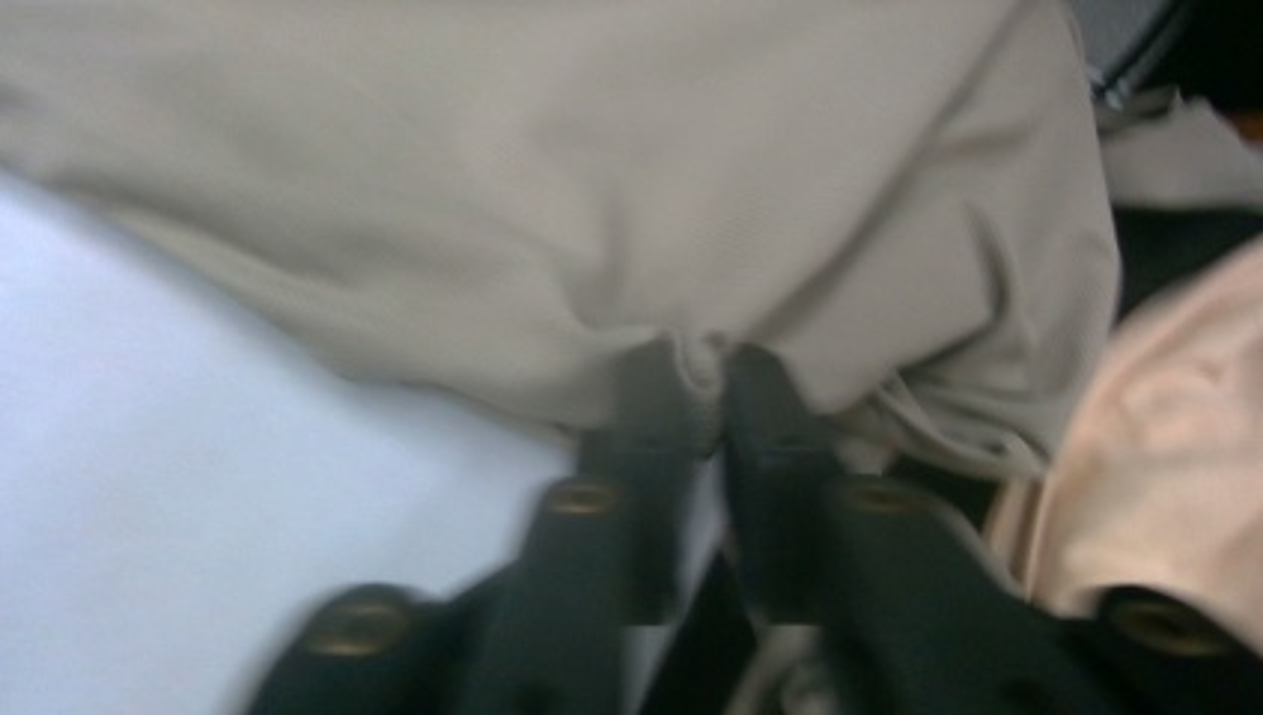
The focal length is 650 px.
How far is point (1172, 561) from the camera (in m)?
0.164
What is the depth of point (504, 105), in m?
0.128
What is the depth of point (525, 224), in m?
0.116
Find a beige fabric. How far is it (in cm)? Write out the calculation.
Position in the image: (498, 186)
Edges: (150, 238), (1109, 238)
Span in pixels = 1109 - 150 = 959 px
Physical span ≈ 19.1 cm
Distance from the camera = focal length · physical span / span in pixels = 650 · 19.1 / 959 = 12.9 cm
